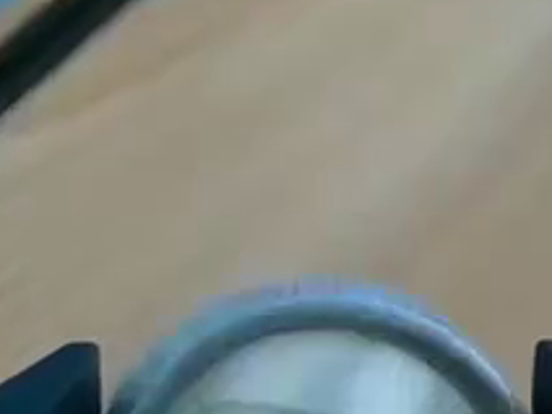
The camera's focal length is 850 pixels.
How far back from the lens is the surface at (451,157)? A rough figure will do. 238 millimetres
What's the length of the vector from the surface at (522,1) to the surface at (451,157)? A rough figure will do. 52 millimetres
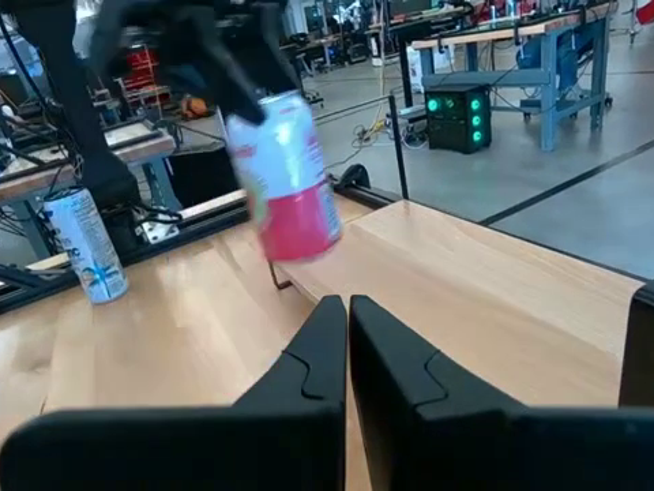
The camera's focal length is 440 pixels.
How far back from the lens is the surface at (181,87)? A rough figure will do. 295 millimetres
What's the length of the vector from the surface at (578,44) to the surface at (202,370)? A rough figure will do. 3968 millimetres
